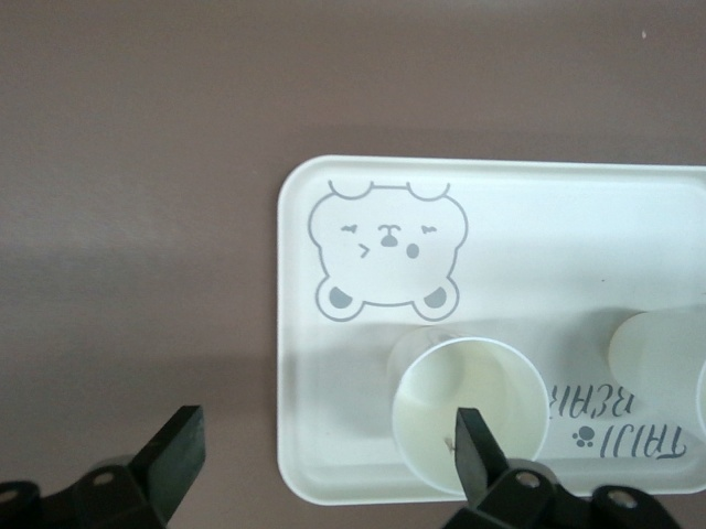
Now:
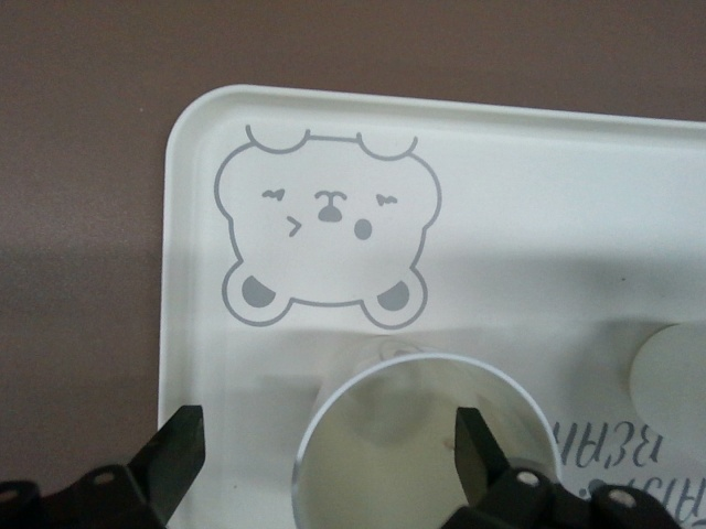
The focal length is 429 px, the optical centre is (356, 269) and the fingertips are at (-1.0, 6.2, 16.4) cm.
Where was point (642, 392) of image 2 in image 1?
[618, 363]
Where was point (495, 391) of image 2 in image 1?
[510, 363]
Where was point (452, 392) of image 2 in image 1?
[479, 364]
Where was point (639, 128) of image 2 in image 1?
[611, 171]
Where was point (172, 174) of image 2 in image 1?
[282, 219]
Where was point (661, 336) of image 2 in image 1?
[632, 321]
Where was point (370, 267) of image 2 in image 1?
[418, 277]
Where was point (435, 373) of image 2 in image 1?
[467, 350]
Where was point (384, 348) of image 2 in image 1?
[431, 336]
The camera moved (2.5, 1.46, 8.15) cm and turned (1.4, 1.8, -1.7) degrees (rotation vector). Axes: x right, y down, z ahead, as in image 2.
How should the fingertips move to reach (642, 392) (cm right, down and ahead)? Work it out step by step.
Same point in image 1: (618, 363)
Lens distortion: small
Without the rotation = (618, 363) rotated by (-1.4, -1.8, 1.7) degrees = (598, 380)
Disparity in x = 598 - 642 = -44 px
Pixels from centre = 598 - 356 = 242 px
Depth = (focal length × move right - pixels from centre × move ahead) / disparity = (429 × 2.5 - 242 × 8.15) / (-44) = (1072.5 - 1972.3) / (-44) = -899.8 / (-44) = 20.4 cm
Right of the camera ≈ 13.7 cm
Down from the camera ≈ 6.0 cm
Offset = (right, down, depth) - fingertips = (13.7, 6.0, 20.4) - (-1.0, 6.2, 16.4) = (14.7, -0.2, 4.0) cm
Between the fingers? no
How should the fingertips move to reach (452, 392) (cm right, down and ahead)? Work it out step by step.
Same point in image 1: (479, 364)
Lens distortion: small
Without the rotation = (479, 364) rotated by (-1.4, -1.8, 1.7) degrees = (462, 378)
Disparity in y = 378 - 392 = -14 px
Pixels from centre = 378 - 269 = 109 px
Depth = (focal length × move down - pixels from centre × move ahead) / disparity = (429 × 1.46 - 109 × 8.15) / (-14) = (626.34 - 888.35) / (-14) = -262.01 / (-14) = 18.7 cm
Right of the camera = (x - centre x) × depth / focal length = (452 - 356) × 18.7 / 429 = 4.2 cm
Down from the camera = (y - centre y) × depth / focal length = (392 - 269) × 18.7 / 429 = 5.4 cm
Offset = (right, down, depth) - fingertips = (4.2, 5.4, 18.7) - (-1.0, 6.2, 16.4) = (5.2, -0.8, 2.3) cm
Between the fingers? no
